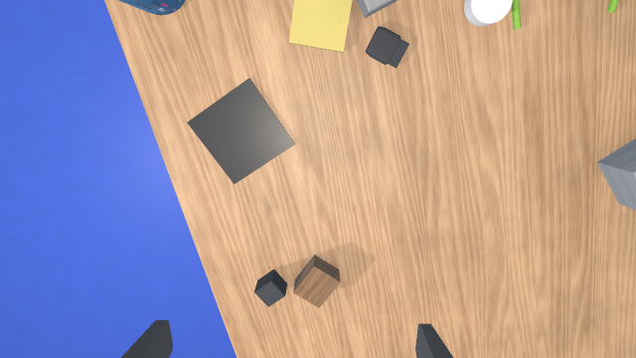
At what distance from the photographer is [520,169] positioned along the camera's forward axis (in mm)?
328

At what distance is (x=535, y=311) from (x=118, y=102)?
4.214ft

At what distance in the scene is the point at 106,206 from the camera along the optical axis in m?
1.26

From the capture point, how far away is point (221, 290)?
1.207 feet

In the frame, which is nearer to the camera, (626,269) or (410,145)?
(410,145)

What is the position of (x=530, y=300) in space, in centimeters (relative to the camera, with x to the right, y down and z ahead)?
(23.8, 13.7, 37.2)

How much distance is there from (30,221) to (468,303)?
156.7cm

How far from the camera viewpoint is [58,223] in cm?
128.0

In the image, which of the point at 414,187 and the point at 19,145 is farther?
the point at 19,145

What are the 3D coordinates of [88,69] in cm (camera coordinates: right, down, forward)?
(-77.3, -37.1, 111.7)

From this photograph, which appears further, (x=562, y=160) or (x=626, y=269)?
(x=626, y=269)

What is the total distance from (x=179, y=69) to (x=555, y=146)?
36.3 cm

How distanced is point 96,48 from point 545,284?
1345mm

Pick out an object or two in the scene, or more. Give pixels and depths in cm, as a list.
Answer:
- cap (486, 11): 27.4 cm
- tile (240, 131): 31.5 cm
- plug (387, 47): 28.8 cm
- block (270, 287): 34.0 cm

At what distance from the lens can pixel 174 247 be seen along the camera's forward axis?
1309 millimetres

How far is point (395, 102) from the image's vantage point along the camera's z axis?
309 mm

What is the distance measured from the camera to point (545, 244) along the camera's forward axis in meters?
0.35

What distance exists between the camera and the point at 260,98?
1.004ft
